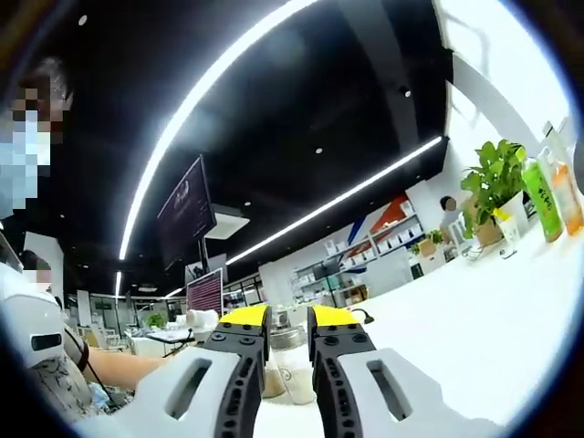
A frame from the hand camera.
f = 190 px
| depth reading for the spot at pixel (286, 264) | 5.50 meters |
| camera-to-spot at pixel (402, 263) distance | 1.32 meters |
| the jar near (290, 360) ↔ the spot at pixel (402, 263) distance | 1.44 meters |
| measured depth of the spot at pixel (274, 245) | 5.15 meters |
